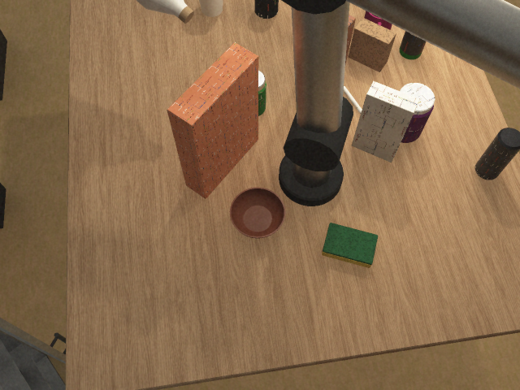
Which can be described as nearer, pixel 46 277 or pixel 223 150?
pixel 223 150

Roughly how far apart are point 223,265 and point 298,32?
513 mm

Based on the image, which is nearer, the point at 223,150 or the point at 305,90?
the point at 305,90

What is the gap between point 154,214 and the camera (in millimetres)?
1134

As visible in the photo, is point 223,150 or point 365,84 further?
point 365,84

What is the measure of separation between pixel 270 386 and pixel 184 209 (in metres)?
0.921

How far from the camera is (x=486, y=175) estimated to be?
115.8 cm

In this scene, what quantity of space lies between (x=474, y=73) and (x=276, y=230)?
2.163 ft

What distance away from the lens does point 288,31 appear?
137.0 centimetres

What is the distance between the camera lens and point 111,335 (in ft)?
3.346

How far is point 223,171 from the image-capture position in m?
1.146

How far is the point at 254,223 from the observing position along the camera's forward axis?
3.680 feet

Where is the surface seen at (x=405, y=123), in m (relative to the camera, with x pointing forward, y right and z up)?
(1.063, 0.289, 0.142)

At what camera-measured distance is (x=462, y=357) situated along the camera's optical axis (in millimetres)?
1844

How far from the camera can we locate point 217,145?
104.1cm

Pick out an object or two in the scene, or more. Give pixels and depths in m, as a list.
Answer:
- box (371,45): 1.253 m

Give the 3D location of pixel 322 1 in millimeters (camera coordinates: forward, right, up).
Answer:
(662, 78, 241)

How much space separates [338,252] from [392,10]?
21.31 inches
